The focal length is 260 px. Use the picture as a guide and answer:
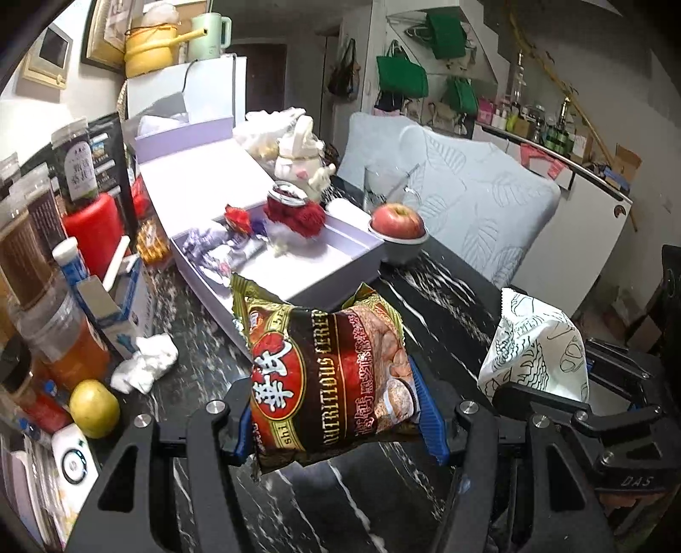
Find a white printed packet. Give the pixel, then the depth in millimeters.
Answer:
(537,352), 94 millimeters

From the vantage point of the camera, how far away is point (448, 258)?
17.07 inches

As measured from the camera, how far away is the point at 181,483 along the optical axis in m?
0.143

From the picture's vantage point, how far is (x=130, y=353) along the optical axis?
0.213 m

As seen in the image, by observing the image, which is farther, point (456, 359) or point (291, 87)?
point (291, 87)

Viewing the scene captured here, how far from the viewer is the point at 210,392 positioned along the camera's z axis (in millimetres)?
218

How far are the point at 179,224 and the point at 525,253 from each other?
628 mm

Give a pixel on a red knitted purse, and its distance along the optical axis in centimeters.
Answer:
(296, 210), 35.8 centimeters

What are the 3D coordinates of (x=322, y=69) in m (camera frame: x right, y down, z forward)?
(-0.193, -2.590, 2.302)

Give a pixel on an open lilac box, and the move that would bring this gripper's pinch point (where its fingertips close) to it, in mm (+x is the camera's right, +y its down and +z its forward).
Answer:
[336, 276], offset (-3, -47, 163)

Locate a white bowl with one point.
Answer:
(400, 250)

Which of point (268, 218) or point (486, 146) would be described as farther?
point (486, 146)

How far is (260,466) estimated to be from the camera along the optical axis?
0.241 feet

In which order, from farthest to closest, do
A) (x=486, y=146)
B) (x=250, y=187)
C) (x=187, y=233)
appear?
(x=486, y=146), (x=250, y=187), (x=187, y=233)

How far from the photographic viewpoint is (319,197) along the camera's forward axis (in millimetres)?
512

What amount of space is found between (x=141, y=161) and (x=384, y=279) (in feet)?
1.646

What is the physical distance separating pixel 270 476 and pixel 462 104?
2679mm

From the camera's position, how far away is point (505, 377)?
102mm

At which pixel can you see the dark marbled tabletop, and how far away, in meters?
(447, 288), 0.369 meters

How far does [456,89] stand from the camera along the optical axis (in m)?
1.694

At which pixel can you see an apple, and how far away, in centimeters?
(396, 222), 35.2 centimeters

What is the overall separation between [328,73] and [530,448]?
336.3 centimetres

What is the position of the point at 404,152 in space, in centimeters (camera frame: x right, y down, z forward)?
(17.2, -35.6, 61.0)
